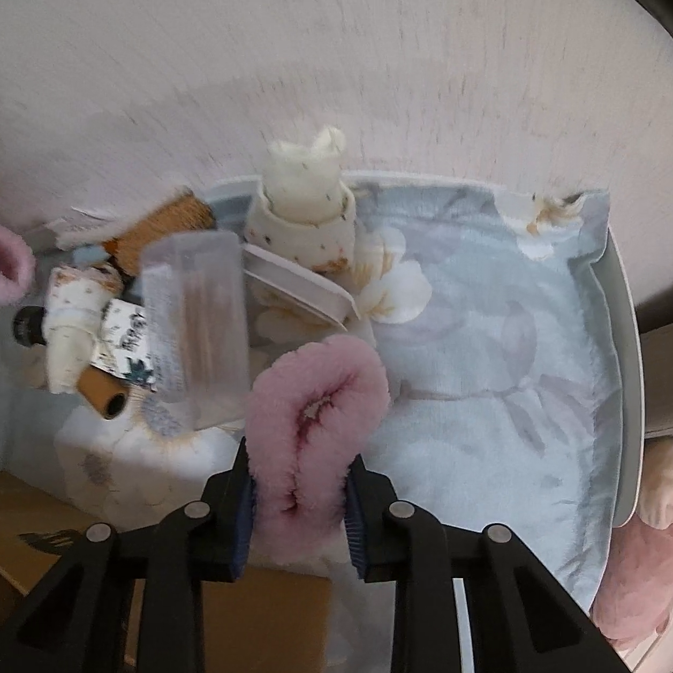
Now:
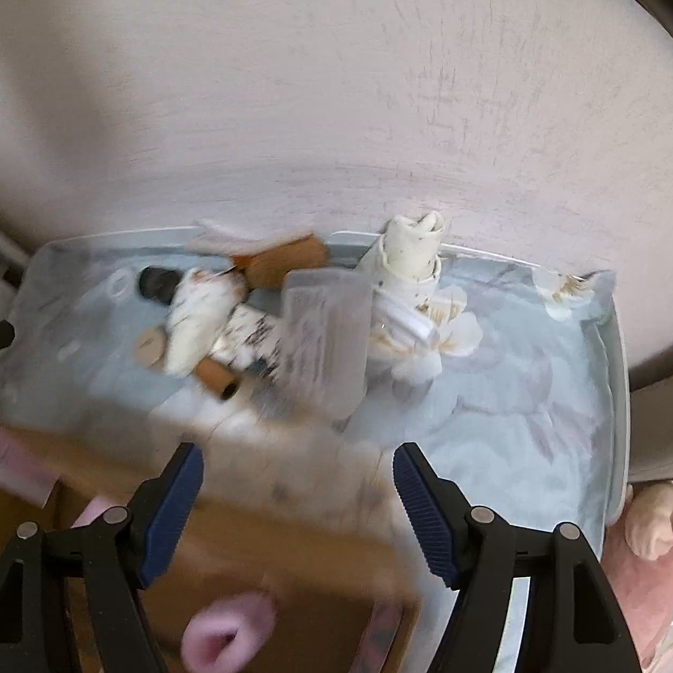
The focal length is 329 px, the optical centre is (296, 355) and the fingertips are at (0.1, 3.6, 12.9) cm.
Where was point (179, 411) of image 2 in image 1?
[79, 432]
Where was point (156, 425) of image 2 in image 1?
[61, 450]
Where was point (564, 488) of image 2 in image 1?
[559, 486]
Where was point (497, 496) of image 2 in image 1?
[469, 509]
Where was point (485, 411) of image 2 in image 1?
[444, 397]
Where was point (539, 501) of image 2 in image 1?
[527, 508]
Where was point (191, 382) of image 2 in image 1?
[82, 398]
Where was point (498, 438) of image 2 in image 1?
[464, 431]
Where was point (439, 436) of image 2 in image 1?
[380, 436]
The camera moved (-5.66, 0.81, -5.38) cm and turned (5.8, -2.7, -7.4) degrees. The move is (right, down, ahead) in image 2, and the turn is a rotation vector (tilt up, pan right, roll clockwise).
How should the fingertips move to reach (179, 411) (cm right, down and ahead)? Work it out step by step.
Match in image 1: (79, 432)
Lens distortion: too large to triangulate
Depth by eye ≈ 24.0 cm
Right of the camera ≈ -9.0 cm
Down from the camera ≈ 4.3 cm
From the fingertips = (right, down, depth) - fingertips = (-9.0, 4.3, 24.0) - (0.1, 3.6, 12.9) = (-9.1, 0.7, 11.1) cm
Between the fingers? no
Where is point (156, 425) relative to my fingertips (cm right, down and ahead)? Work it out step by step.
Match in image 1: (61, 450)
Lens distortion: too large to triangulate
Depth by eye ≈ 23.9 cm
Right of the camera ≈ -11.0 cm
Down from the camera ≈ 5.5 cm
From the fingertips = (right, down, depth) - fingertips = (-11.0, 5.5, 23.9) - (0.1, 3.6, 12.9) = (-11.1, 1.9, 11.0) cm
Between the fingers? no
